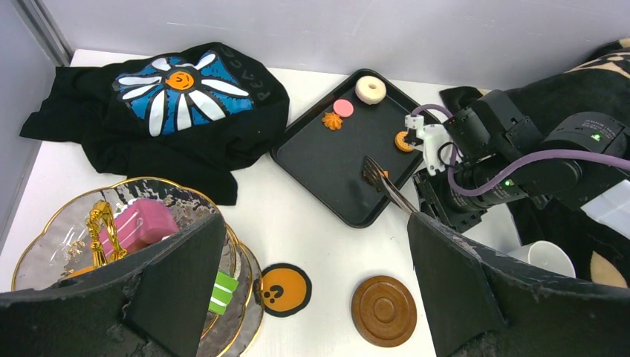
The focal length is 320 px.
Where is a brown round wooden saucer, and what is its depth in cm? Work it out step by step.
Location: (383, 305)
Opposite edges: (351, 311), (416, 311)
Span in the image = 416 - 351 = 65 px
Actual span ≈ 10.9 cm
Distance = focal length × actual span / span in the image = 320 × 10.9 / 65 = 53.7 cm
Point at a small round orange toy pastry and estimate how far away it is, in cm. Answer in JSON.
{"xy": [331, 119], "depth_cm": 67.0}
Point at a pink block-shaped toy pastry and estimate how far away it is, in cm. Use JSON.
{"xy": [145, 222], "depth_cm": 25.2}
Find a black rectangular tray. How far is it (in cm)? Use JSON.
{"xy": [318, 152], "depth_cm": 63.4}
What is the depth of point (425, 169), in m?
0.440
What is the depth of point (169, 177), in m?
0.527
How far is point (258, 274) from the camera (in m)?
0.485
